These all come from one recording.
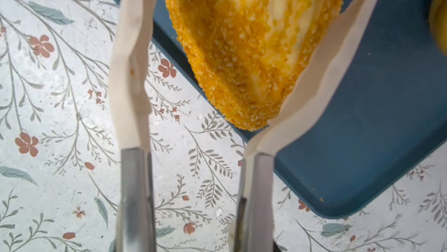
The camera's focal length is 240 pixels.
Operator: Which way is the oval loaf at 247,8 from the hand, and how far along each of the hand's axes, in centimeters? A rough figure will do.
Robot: Go 2 cm to the right, 8 cm up and 5 cm forward.
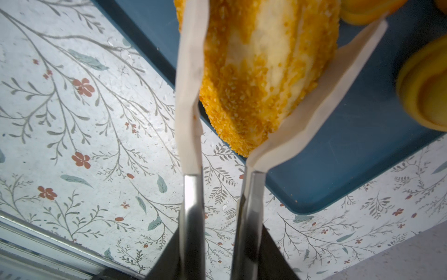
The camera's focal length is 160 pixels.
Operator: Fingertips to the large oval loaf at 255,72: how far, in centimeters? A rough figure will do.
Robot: Roughly 8 cm.
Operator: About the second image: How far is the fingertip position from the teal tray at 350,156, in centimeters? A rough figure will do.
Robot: My estimate: 19 cm.
